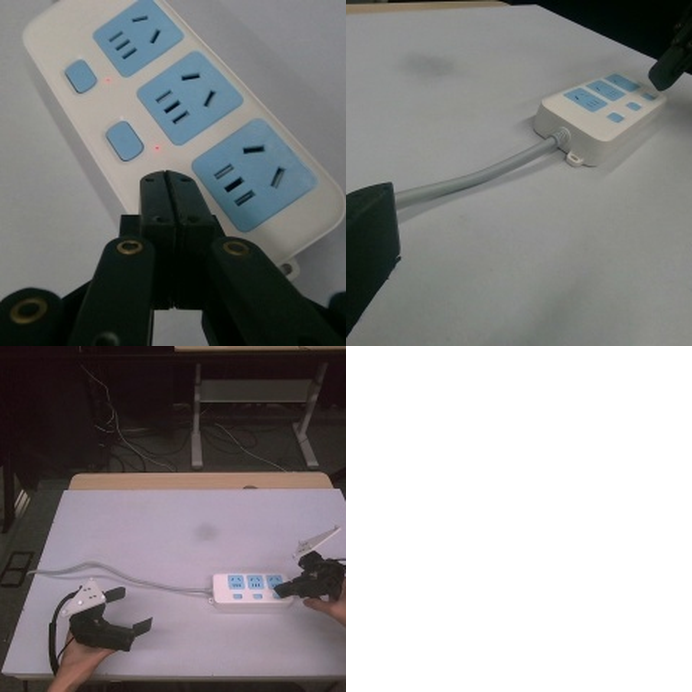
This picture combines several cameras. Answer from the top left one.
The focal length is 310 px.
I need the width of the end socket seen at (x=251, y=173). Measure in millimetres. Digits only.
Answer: 34
